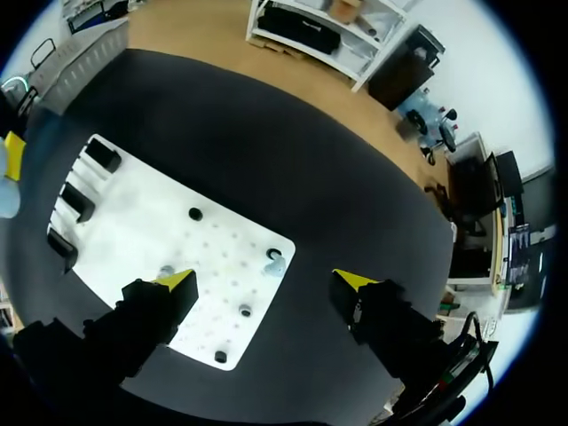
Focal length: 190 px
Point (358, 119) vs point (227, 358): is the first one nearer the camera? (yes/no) no
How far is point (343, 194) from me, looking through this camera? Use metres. Maybe 0.216 m.
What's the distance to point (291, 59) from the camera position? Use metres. About 1.306 m from the camera.
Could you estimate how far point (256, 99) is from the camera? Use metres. That's 0.219 m.
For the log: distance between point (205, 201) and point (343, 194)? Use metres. Roughly 0.156 m.
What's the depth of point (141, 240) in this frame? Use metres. That's 0.150 m.
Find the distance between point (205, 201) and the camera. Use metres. Roughly 0.174 m from the viewpoint.
